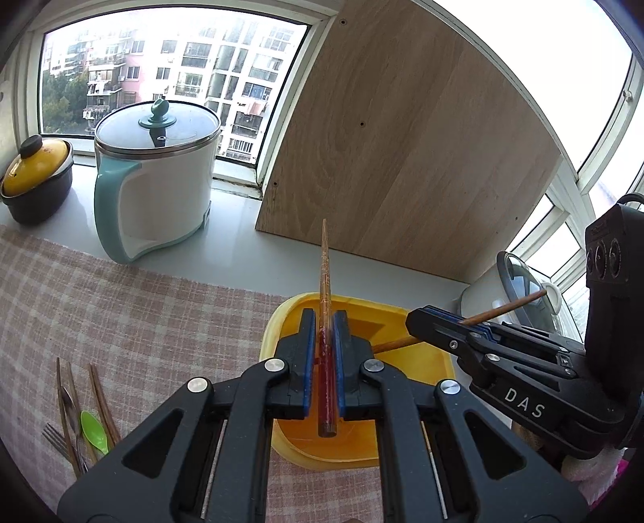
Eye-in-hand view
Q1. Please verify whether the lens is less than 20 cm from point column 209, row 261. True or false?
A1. false

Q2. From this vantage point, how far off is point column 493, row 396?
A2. around 6.7 cm

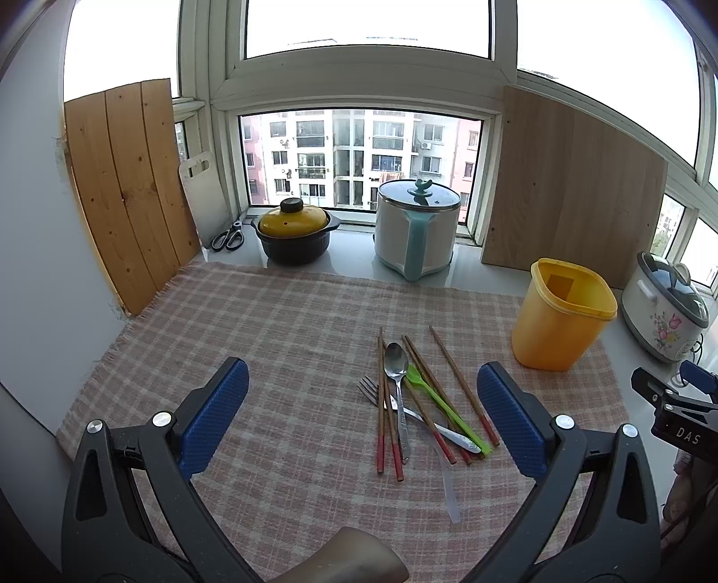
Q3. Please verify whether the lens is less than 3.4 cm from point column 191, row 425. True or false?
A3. false

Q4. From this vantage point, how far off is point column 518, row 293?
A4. around 51.1 cm

